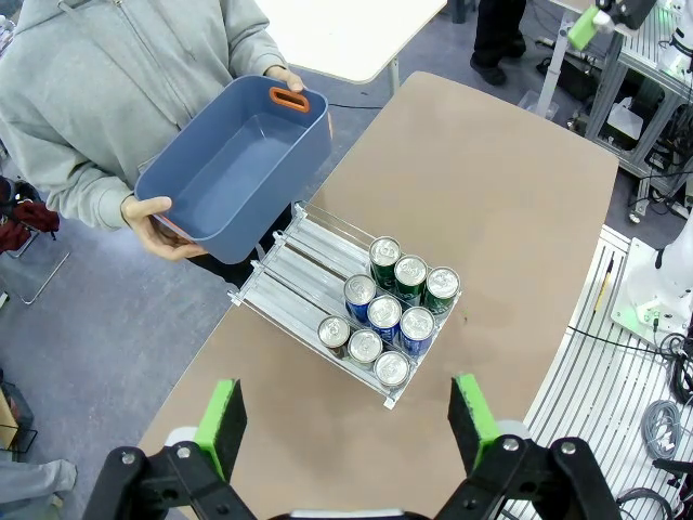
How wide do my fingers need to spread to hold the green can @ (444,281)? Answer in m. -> The green can @ (444,281): about 0.049 m.
